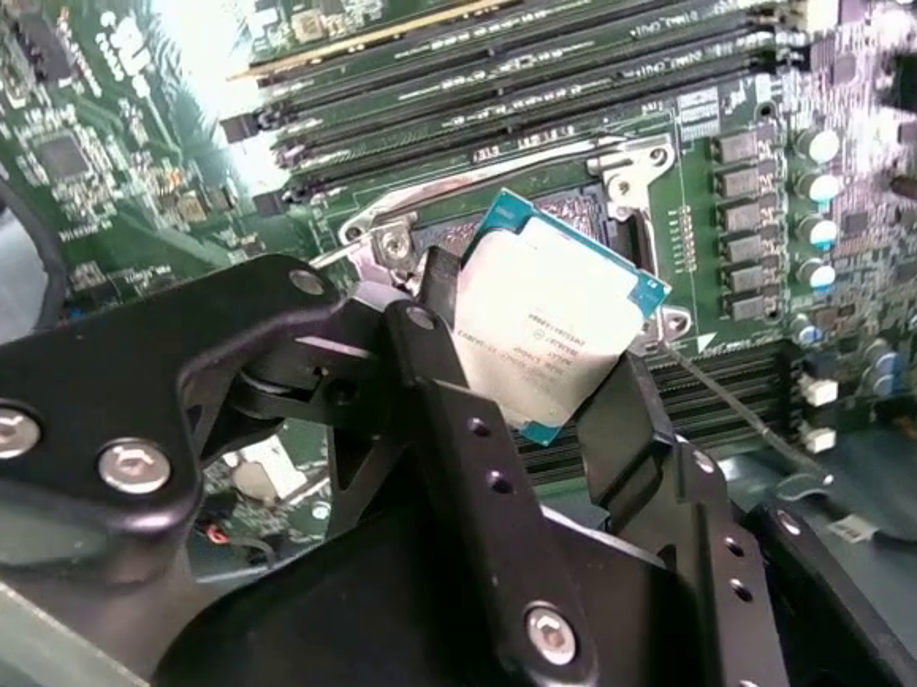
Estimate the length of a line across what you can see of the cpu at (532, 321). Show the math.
Actual span ≈ 4.4 cm
Opposite edges: (458, 276), (610, 369)
Span in the image = √((610 − 458)² + (369 − 276)²) = 178 px
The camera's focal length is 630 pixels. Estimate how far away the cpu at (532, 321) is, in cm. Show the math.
Distance = focal length × actual span ÷ span in the image = 630 × 4.4 ÷ 178 = 15.6 cm
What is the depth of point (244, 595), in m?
0.063
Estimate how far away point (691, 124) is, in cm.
18.0
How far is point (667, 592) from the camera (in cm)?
9.0
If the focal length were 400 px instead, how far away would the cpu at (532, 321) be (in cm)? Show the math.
Distance = focal length × actual span ÷ span in the image = 400 × 4.4 ÷ 178 = 9.9 cm
